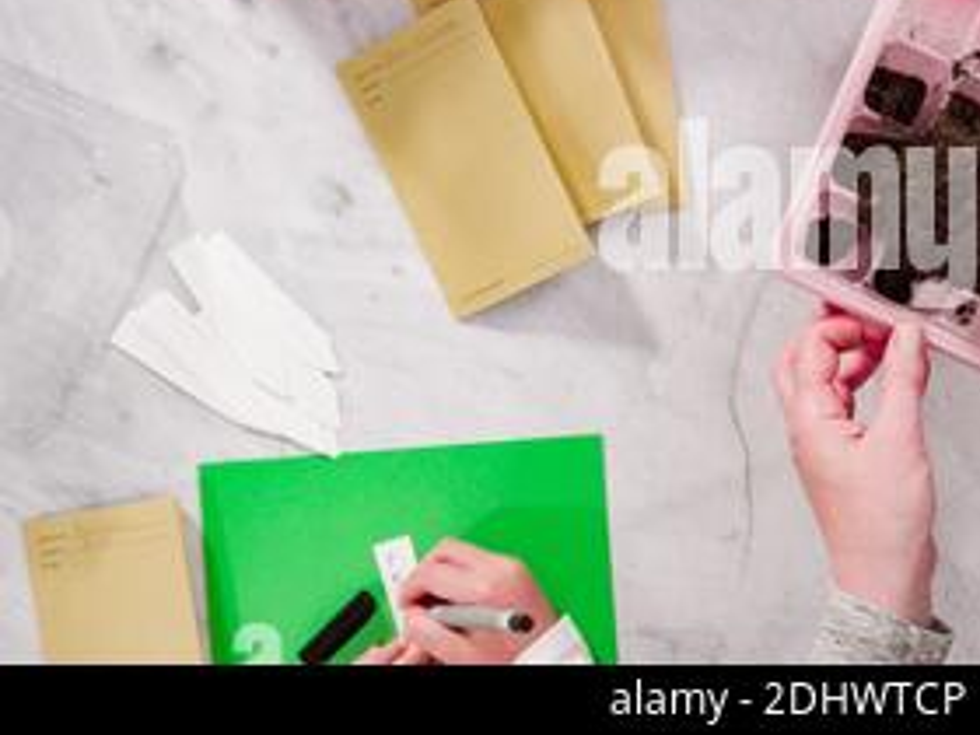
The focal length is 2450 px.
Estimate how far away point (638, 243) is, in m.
1.265
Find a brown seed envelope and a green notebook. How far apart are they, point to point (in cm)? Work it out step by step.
Brown seed envelope: pixel (467, 159), depth: about 125.8 cm
Green notebook: pixel (376, 502), depth: about 127.4 cm
Gap in the image plane: about 18.4 cm
Depth gap = 127.4 - 125.8 = 1.6 cm
Total distance = sqrt(gap in the image plane^2 + depth gap^2) = sqrt(18.4^2 + 1.6^2) = 18.5 cm
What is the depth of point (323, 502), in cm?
127.2
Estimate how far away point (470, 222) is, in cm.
125.9
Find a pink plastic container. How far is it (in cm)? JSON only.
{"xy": [929, 50], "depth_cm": 119.3}
